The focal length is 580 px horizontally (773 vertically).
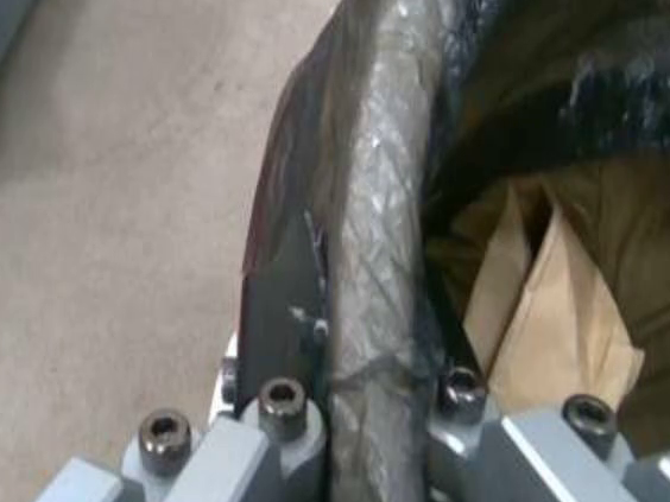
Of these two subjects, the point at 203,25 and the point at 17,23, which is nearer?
the point at 17,23

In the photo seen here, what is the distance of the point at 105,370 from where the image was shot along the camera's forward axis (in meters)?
0.53

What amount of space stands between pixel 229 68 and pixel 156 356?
328 millimetres

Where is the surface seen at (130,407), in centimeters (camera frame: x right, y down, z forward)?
(-18.9, 10.9, 51.4)

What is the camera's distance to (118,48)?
2.426 ft

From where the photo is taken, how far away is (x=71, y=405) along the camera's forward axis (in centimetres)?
50.7

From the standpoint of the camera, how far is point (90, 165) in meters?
0.64

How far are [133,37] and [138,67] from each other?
1.90 inches

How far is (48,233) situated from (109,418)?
18.5cm

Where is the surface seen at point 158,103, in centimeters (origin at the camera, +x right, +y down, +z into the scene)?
(-22.0, -13.7, 69.9)

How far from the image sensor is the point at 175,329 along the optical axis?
0.56 m

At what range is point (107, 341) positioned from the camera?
542mm

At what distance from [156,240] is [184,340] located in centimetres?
10.1

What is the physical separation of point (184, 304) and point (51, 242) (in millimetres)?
158

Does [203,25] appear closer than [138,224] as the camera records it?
No

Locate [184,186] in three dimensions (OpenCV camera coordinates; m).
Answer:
(-0.171, -0.054, 0.643)

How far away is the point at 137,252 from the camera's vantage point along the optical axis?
23.37 inches

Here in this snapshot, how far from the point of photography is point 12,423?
490 millimetres

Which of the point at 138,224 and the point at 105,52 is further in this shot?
the point at 105,52

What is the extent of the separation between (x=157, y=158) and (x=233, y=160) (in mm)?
89

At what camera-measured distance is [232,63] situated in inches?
29.49
